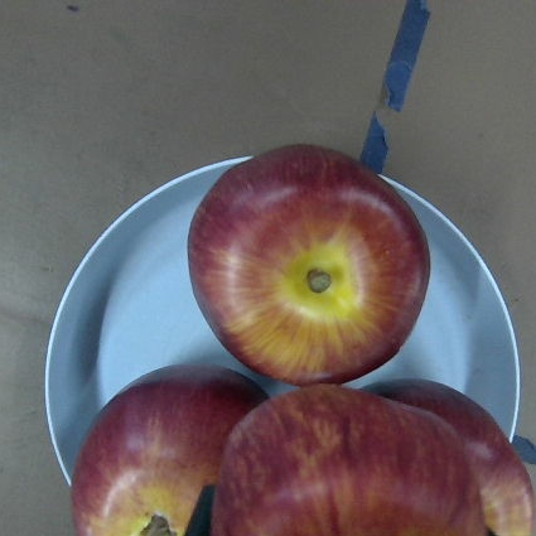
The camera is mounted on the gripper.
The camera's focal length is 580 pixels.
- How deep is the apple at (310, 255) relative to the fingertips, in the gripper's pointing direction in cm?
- 1.4 centimeters in the pointing direction.
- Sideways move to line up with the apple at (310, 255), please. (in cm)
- 0.4 centimeters to the left, more or less.
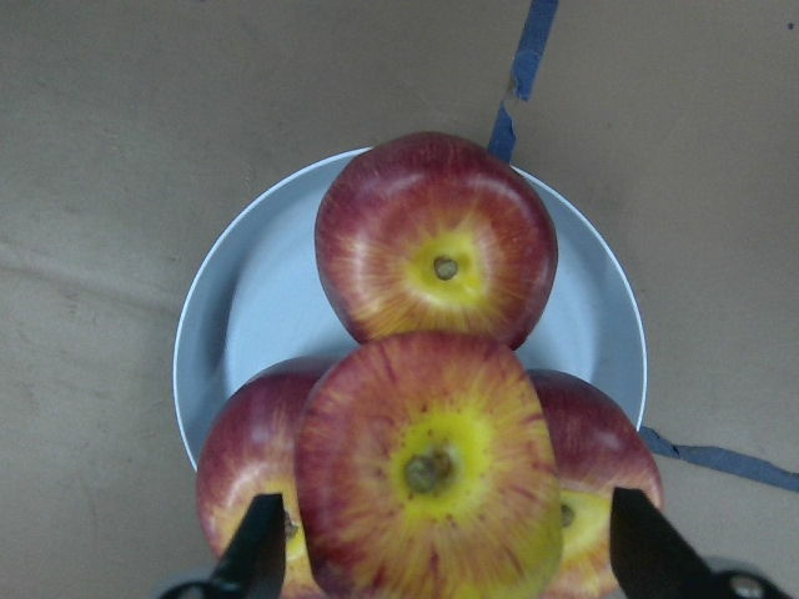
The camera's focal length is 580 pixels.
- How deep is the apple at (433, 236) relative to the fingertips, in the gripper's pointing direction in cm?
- 1.1 centimeters in the pointing direction.
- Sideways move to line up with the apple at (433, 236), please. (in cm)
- 0.3 centimeters to the left, more or less.
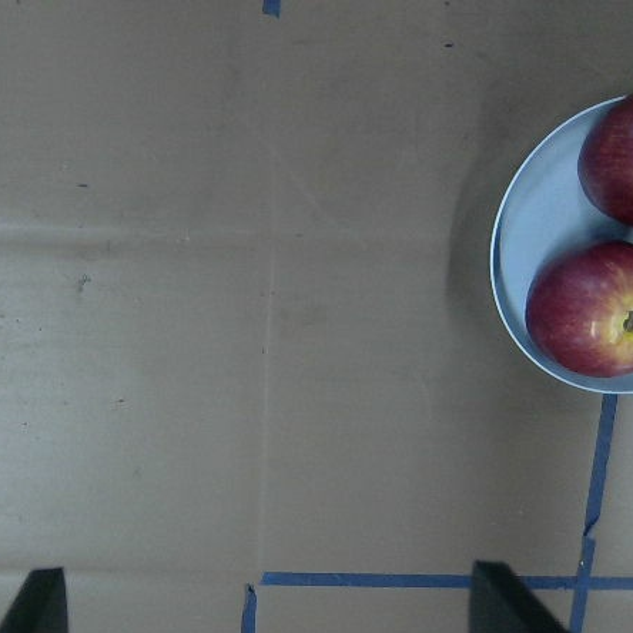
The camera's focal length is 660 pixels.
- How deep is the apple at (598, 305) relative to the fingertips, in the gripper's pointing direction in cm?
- 20.7 centimeters in the pointing direction.
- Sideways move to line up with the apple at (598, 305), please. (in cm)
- 19.7 centimeters to the right, more or less.
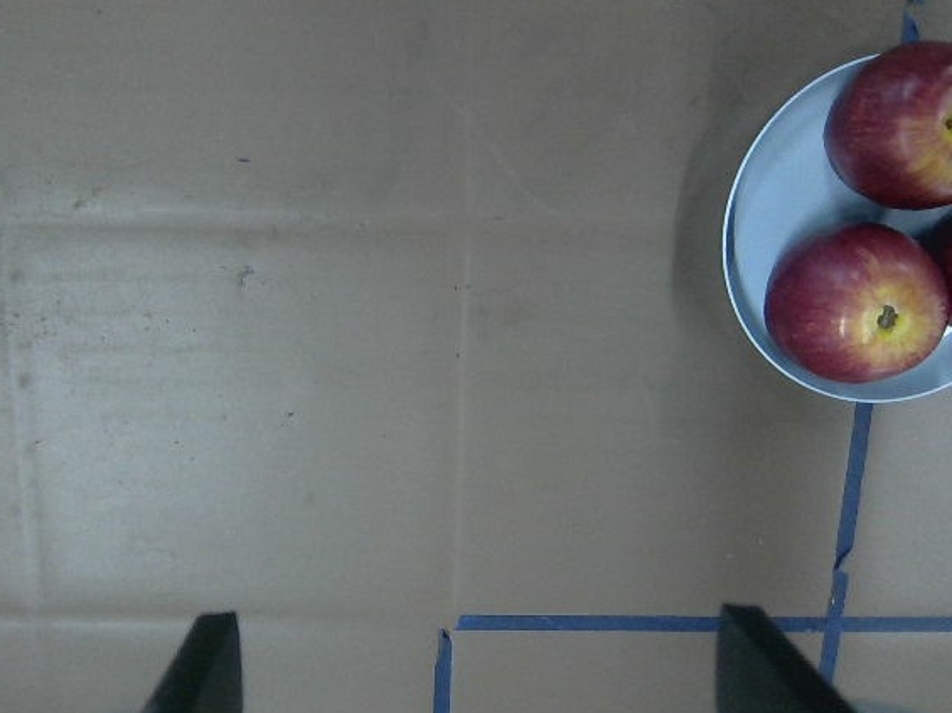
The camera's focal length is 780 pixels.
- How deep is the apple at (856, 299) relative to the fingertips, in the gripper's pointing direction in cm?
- 21.0 centimeters in the pointing direction.
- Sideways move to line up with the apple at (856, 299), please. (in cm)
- 19.3 centimeters to the right, more or less.
